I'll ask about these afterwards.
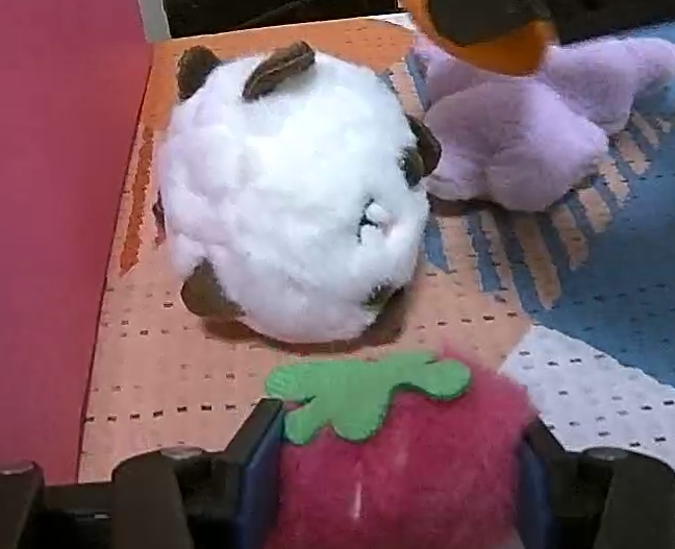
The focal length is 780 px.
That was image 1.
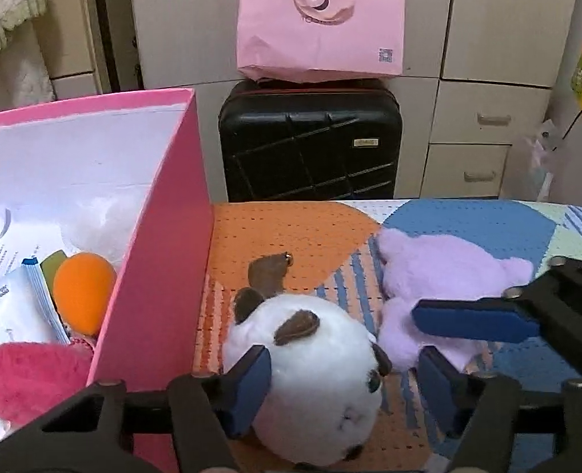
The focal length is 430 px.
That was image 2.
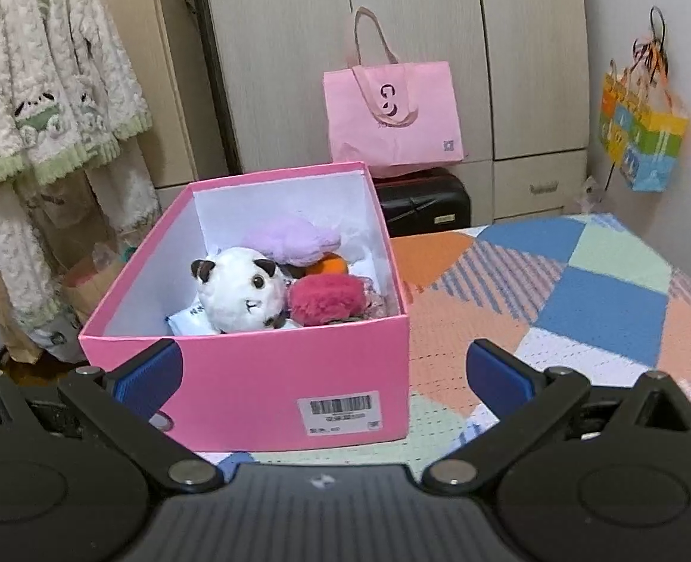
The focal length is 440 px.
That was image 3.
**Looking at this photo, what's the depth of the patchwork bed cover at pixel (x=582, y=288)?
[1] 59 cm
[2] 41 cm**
2

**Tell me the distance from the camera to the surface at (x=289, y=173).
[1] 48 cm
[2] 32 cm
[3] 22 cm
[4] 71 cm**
1

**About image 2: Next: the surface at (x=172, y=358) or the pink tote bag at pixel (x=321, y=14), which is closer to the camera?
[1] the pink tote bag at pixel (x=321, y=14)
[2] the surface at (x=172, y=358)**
2

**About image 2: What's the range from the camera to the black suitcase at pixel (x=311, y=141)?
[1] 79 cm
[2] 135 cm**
1

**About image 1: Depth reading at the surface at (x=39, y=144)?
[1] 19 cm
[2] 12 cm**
1

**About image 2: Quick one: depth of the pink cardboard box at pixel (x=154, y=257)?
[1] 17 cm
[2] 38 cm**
1

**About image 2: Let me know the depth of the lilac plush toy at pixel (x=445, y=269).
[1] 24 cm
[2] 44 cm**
1

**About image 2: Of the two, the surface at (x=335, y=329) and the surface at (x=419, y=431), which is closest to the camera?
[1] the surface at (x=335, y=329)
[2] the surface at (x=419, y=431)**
1

